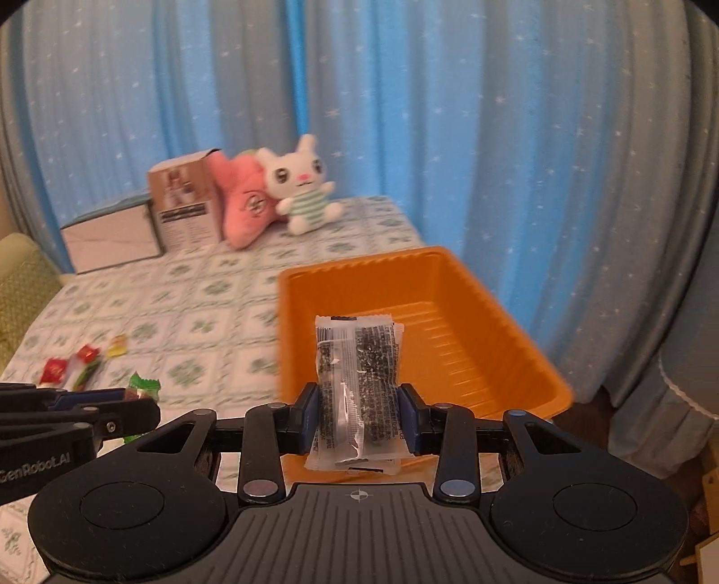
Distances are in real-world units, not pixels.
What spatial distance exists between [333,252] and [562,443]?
20.39 inches

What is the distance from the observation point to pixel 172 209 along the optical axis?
590 millimetres

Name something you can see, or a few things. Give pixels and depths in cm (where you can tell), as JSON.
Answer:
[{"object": "worktop", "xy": [202, 292], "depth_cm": 48.8}, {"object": "candy", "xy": [143, 388]}, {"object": "tray", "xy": [494, 324], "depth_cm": 30.6}, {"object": "sachet", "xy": [357, 387], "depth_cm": 13.8}]

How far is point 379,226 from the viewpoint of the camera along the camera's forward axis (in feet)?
2.092

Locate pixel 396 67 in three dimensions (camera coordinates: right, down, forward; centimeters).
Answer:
(9.0, -58.0, 64.5)

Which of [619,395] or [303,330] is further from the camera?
[619,395]

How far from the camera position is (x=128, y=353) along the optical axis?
385 millimetres

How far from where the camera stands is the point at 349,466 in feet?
0.415

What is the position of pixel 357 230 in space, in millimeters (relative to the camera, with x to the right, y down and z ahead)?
(-3, -154, 630)

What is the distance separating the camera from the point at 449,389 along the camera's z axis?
31.7cm

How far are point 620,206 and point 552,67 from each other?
1.430 ft

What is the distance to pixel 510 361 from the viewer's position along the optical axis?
0.917ft

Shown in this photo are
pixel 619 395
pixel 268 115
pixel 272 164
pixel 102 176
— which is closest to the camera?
pixel 272 164

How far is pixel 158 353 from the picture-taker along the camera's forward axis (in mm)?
384

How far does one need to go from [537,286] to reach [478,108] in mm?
588

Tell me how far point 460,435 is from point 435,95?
2.730 ft

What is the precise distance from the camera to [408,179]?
2.719 ft

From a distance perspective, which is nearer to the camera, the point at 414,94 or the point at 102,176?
the point at 414,94
